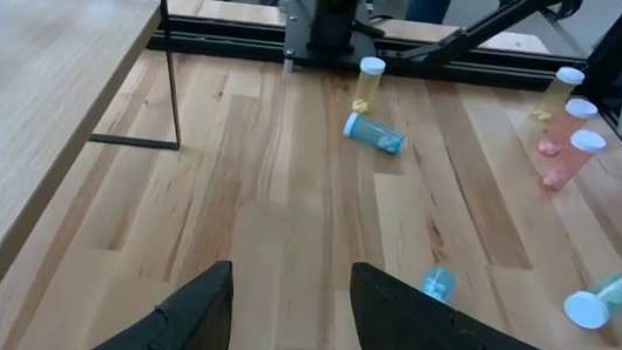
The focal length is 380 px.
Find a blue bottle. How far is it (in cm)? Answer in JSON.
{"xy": [434, 280], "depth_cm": 29.8}
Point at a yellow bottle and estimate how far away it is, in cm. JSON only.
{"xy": [372, 65], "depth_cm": 42.2}
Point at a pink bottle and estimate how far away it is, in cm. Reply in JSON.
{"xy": [581, 109], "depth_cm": 39.1}
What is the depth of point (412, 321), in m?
0.07
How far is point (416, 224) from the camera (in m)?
0.35
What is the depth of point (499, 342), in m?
0.06
